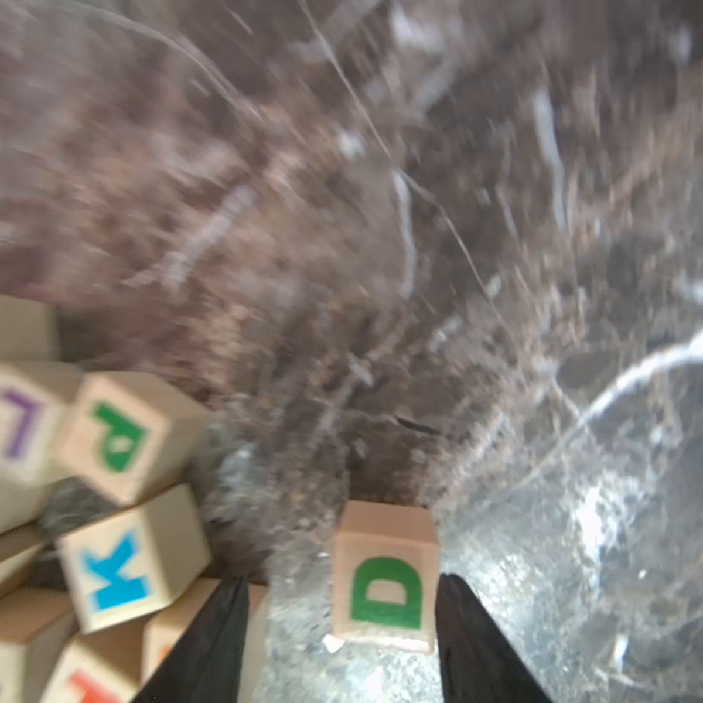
Which word wrongly describes where the green letter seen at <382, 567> is relative to the light-wood letter block seen at <132, 560>, right or left?
Left.

A list of the two items meant to run from right to left was accidentally written left to right. Which item heads that mistaken list, the light-wood letter block seen at <132, 560> or the green letter?
The light-wood letter block.

